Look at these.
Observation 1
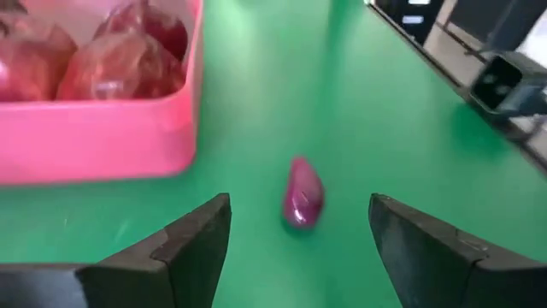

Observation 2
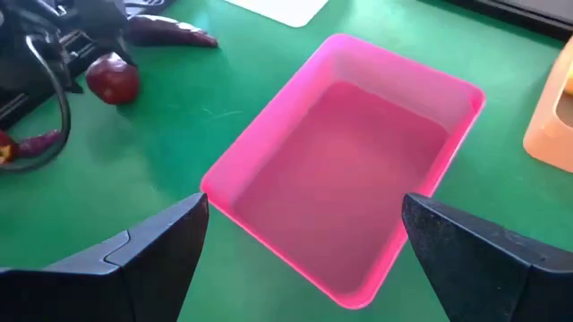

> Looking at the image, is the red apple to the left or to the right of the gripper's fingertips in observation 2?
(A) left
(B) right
(A)
